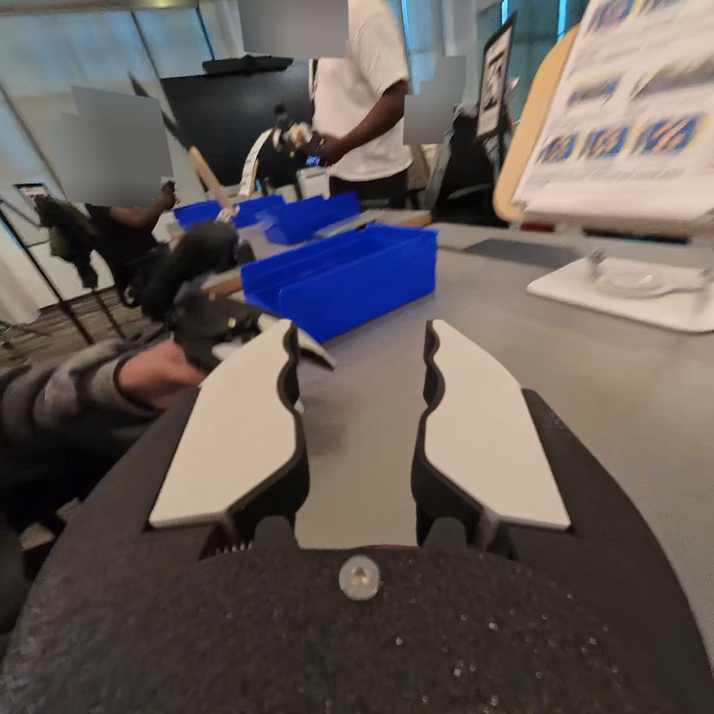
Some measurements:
What's the spatial distance between the blue bin at (341, 277) and the table at (569, 380)? -> 11.9 inches
What's the spatial distance between pixel (323, 352) and the printed sheet at (655, 79)? -> 17.3 inches
What's the spatial distance between pixel (236, 114) and pixel (111, 44)? -> 66.7 inches
What's the spatial distance between pixel (641, 290) and pixel (4, 272)? -> 209.7 inches
What's the spatial distance between pixel (221, 508) and pixel (96, 558)? -> 0.8 inches
How far is the table at (569, 380) from me, looking through this camera? -> 12.9 inches
